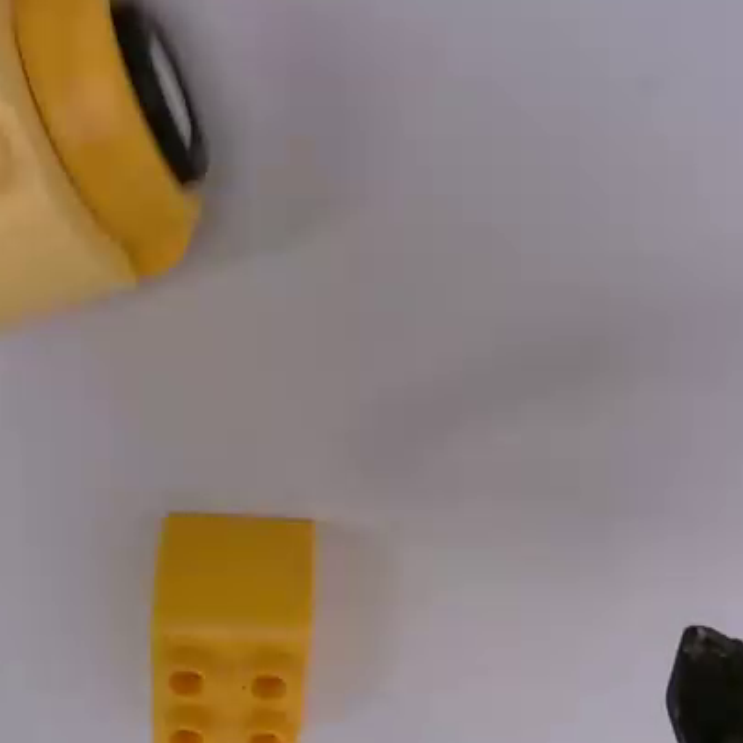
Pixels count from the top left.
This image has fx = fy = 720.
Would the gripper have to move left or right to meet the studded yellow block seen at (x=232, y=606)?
left
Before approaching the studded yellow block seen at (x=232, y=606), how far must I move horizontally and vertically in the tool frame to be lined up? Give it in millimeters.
18mm left, then 25mm down
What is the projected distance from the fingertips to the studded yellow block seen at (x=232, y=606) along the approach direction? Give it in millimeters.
~41mm
